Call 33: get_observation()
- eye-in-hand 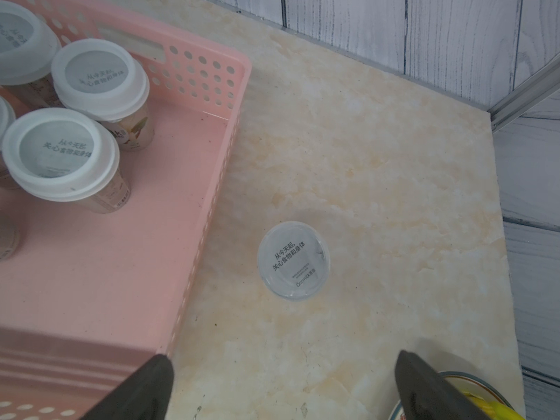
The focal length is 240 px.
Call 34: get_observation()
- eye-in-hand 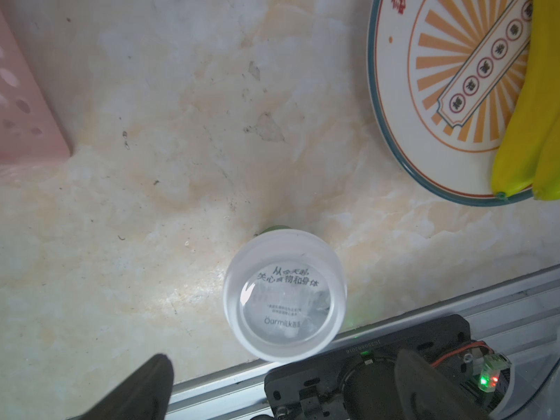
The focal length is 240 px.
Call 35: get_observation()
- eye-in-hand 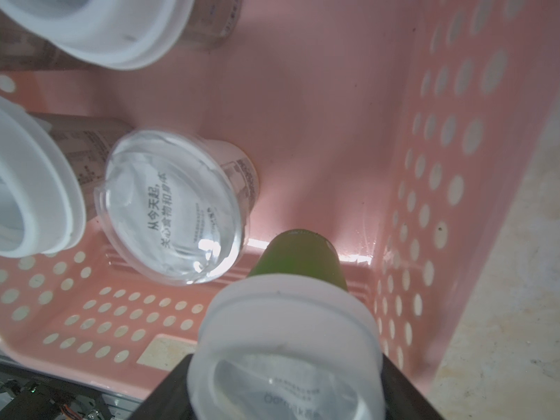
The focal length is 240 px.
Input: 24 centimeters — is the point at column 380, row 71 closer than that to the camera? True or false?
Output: True.
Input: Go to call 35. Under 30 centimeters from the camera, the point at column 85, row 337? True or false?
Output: True.
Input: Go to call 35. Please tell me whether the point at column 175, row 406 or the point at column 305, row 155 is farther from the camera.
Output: The point at column 305, row 155 is the more distant one.
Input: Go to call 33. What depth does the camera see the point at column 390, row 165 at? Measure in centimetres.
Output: Depth: 34.9 centimeters.
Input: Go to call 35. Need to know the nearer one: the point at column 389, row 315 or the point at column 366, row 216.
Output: The point at column 389, row 315, by the look of it.
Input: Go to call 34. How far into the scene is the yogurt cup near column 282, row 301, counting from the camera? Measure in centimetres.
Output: 12.2 centimeters from the camera.
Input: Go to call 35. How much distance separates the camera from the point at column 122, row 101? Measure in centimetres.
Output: 16.2 centimeters.
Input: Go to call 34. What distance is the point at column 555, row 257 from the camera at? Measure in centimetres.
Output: 21.2 centimeters, roughly.
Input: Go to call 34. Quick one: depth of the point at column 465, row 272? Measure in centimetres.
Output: That's 21.1 centimeters.
